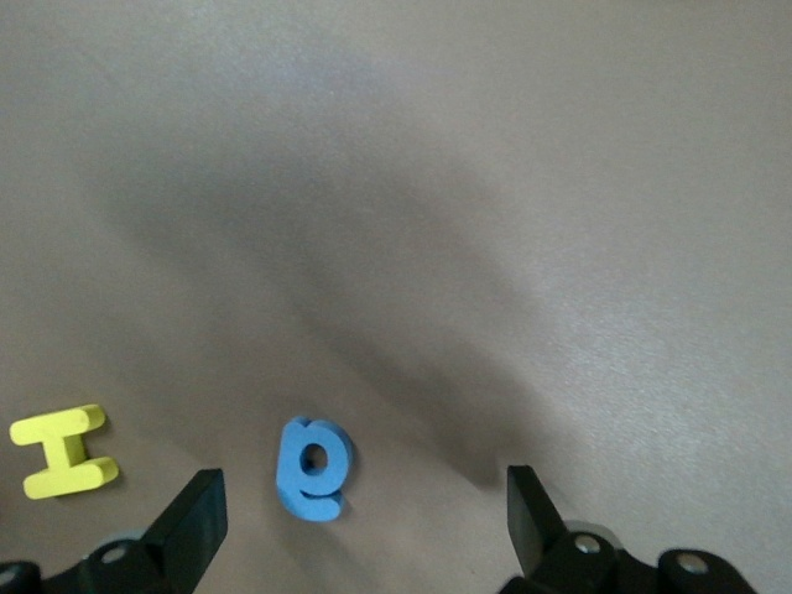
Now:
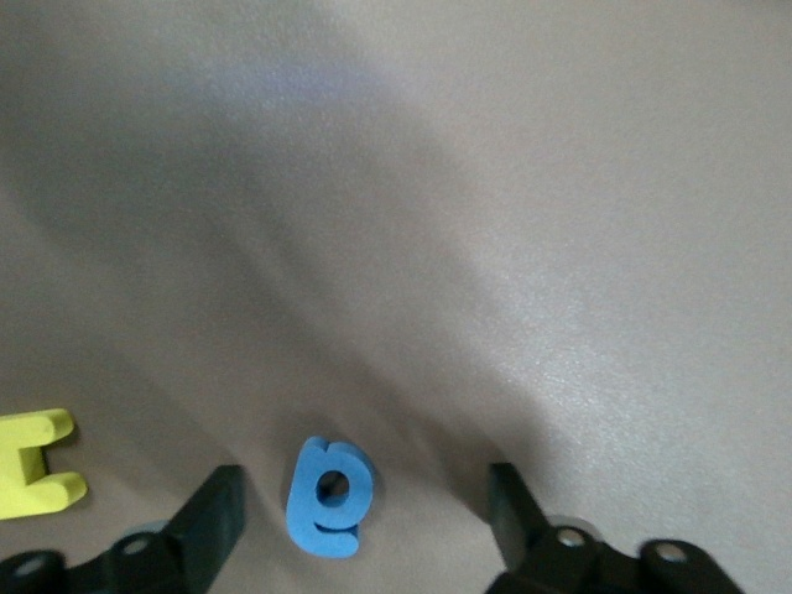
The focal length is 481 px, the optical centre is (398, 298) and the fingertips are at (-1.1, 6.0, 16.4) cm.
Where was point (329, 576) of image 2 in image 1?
[319, 539]
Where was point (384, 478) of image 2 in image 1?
[361, 450]
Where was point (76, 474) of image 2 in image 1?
[109, 458]
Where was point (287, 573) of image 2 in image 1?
[283, 537]
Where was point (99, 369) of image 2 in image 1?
[125, 368]
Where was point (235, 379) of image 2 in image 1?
[236, 368]
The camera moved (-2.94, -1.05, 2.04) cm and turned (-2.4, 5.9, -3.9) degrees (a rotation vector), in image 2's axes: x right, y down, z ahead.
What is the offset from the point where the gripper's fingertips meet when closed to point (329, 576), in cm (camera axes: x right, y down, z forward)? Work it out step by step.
In image 1: (319, 539)
Lens distortion: small
Without the rotation = (319, 539) rotated by (2.4, -5.9, 3.9) degrees = (253, 512)
Disparity in x = 253 - 329 = -76 px
Pixels from centre = 253 - 398 = -145 px
Depth = (focal length × move right - pixels from centre × move ahead) / disparity = (481 × (-2.94) - (-145) × 2.04) / (-76) = (-1414.14 - (-295.8)) / (-76) = -1118.34 / (-76) = 14.7 cm
Right of the camera = (x - centre x) × depth / focal length = (329 - 398) × 14.7 / 481 = -2.1 cm
Down from the camera = (y - centre y) × depth / focal length = (576 - 298) × 14.7 / 481 = 8.5 cm
Offset = (right, down, depth) - fingertips = (-2.1, 8.5, 14.7) - (-1.1, 6.0, 16.4) = (-1.0, 2.5, -1.7) cm
Between the fingers? no
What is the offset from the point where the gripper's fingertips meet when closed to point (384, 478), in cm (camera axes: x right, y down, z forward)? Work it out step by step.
In image 1: (361, 450)
Lens distortion: small
Without the rotation = (361, 450) rotated by (2.4, -5.9, 3.9) degrees = (302, 426)
Disparity in x = 302 - 384 = -82 px
Pixels from centre = 302 - 398 = -96 px
Depth = (focal length × move right - pixels from centre × move ahead) / disparity = (481 × (-2.94) - (-96) × 2.04) / (-82) = (-1414.14 - (-195.84)) / (-82) = -1218.3 / (-82) = 14.9 cm
Right of the camera = (x - centre x) × depth / focal length = (384 - 398) × 14.9 / 481 = -0.4 cm
Down from the camera = (y - centre y) × depth / focal length = (478 - 298) × 14.9 / 481 = 5.6 cm
Offset = (right, down, depth) - fingertips = (-0.4, 5.6, 14.9) - (-1.1, 6.0, 16.4) = (0.7, -0.4, -1.5) cm
Between the fingers? yes
